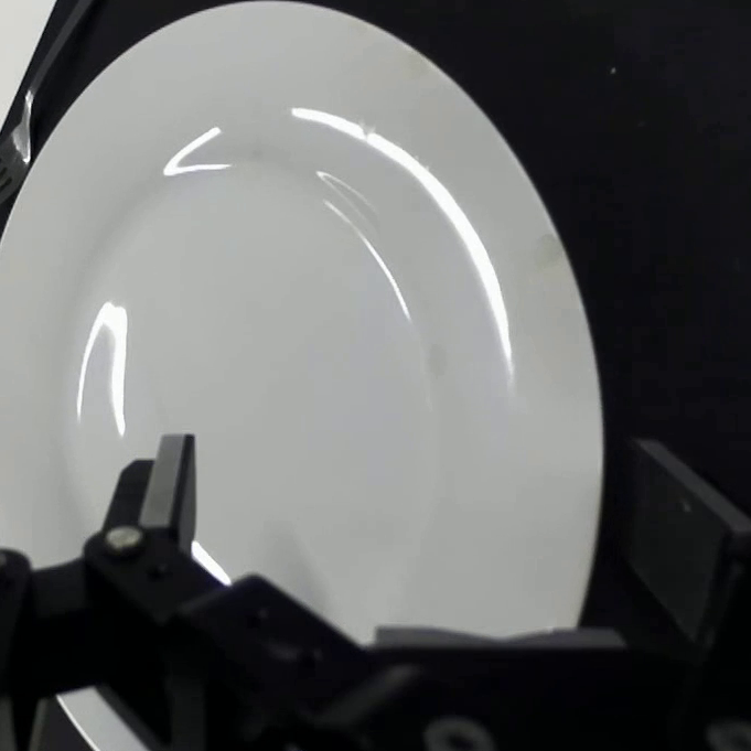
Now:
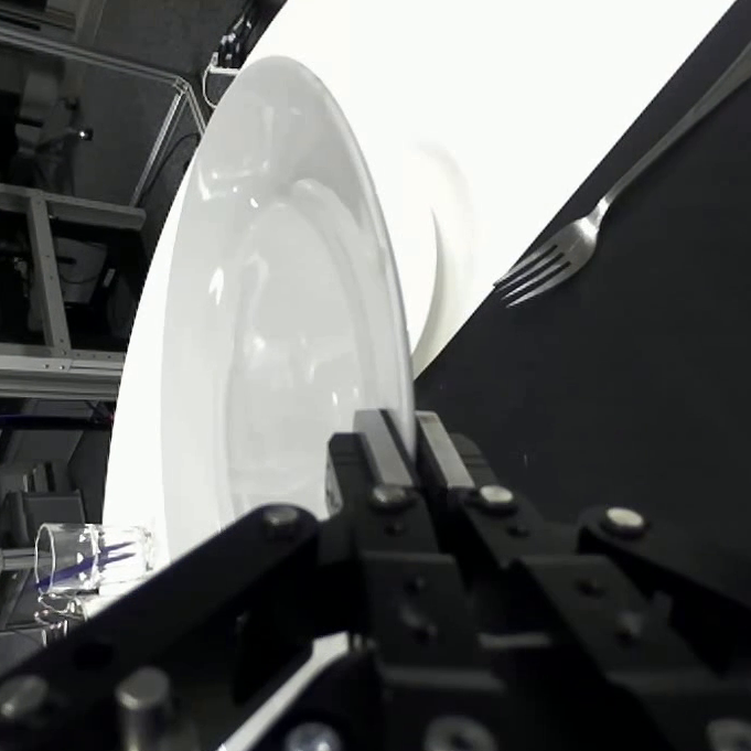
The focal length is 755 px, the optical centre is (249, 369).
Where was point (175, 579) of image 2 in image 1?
on the gripper
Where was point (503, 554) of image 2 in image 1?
on the gripper
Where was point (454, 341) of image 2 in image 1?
out of view
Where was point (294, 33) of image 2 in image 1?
out of view
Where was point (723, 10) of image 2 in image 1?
out of view
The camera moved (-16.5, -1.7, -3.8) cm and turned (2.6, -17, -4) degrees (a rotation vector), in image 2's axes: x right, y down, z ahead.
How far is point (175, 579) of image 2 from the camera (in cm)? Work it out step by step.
Same point in image 1: it moves with the camera, so can't triangulate
Estimated depth ~ 10.6 cm
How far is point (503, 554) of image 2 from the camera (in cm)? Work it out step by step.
Same point in image 1: it moves with the camera, so can't triangulate
Estimated depth ~ 11.3 cm
